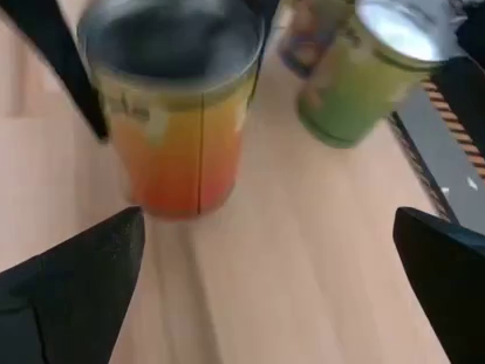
| Vertical TCP aim correction toward the orange-labelled can near <174, 107> (wrist cam) | Up |
| fingertip-to-orange-labelled can near <174, 107> lateral offset | Left: 0.034 m |
| end effector to the orange-labelled can near <174, 107> axial | 0.039 m |
